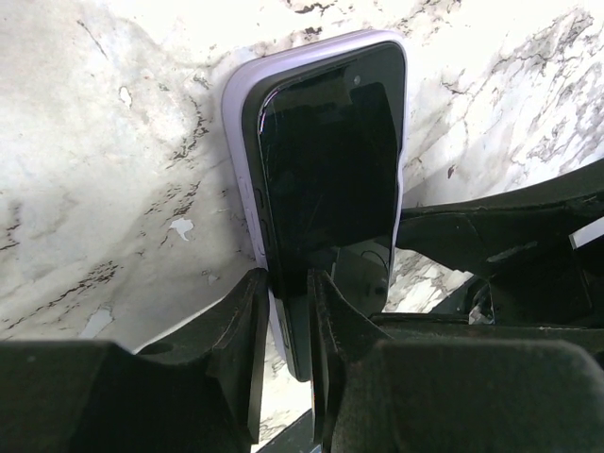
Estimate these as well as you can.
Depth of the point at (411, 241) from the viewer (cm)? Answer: 19.7 cm
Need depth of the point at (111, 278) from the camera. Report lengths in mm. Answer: 114 mm
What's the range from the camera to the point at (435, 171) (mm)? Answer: 215 mm
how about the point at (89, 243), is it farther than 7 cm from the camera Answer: yes
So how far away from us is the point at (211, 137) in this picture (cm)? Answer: 11.5 cm
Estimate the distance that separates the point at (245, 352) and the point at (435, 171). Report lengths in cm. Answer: 16.1 cm
